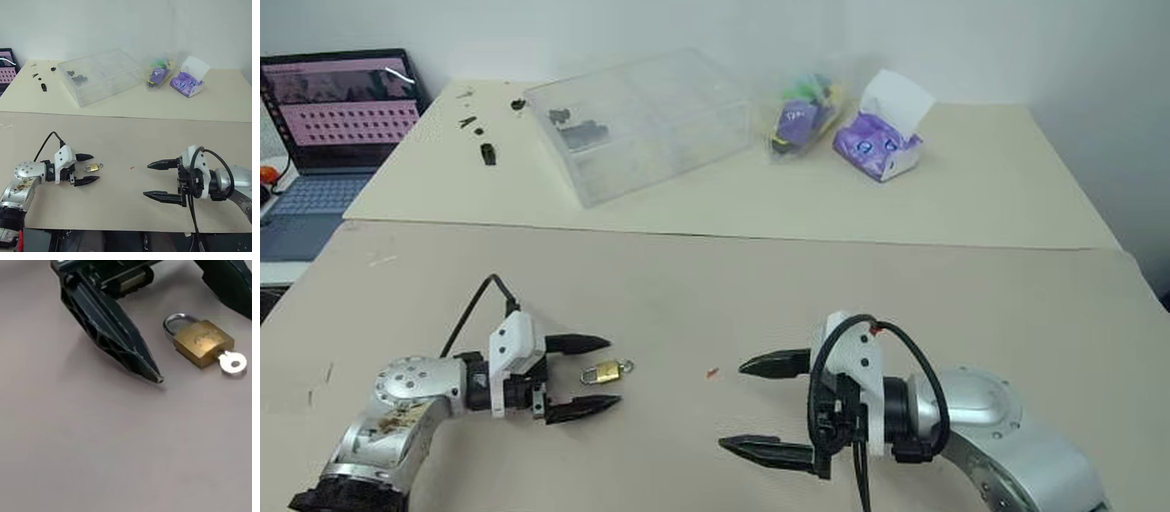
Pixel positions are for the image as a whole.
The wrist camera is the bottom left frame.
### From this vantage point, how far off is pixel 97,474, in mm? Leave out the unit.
233

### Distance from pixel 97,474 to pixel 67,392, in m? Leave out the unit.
0.061

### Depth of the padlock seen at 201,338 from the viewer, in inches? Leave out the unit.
11.0

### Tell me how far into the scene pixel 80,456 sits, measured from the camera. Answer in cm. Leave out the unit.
24.3

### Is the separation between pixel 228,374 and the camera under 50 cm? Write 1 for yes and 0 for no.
1

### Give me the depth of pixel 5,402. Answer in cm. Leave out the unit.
27.7

